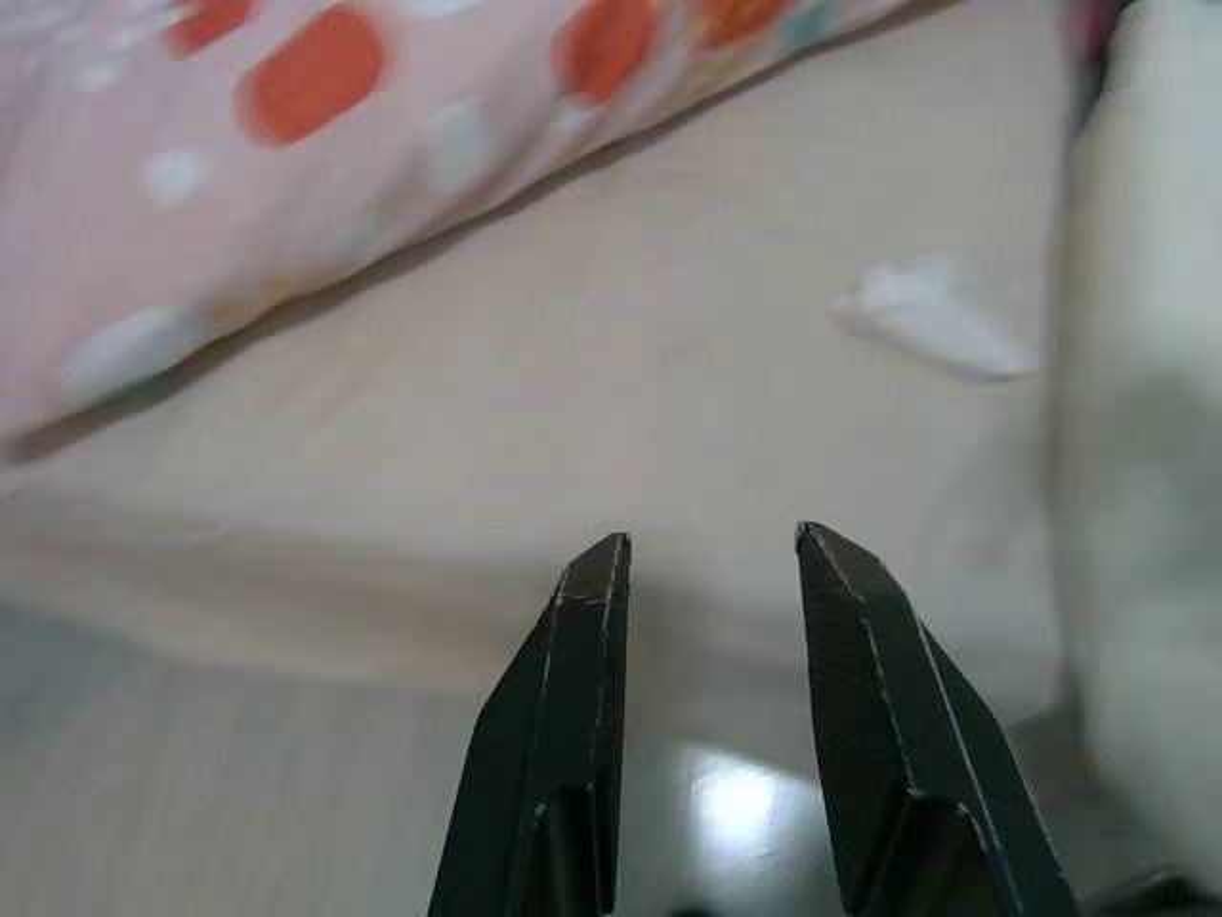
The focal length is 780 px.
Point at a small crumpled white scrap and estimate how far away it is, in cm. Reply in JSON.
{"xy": [934, 314], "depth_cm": 35.2}
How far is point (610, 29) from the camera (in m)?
0.354
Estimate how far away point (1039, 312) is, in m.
0.342
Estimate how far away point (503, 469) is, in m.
0.381
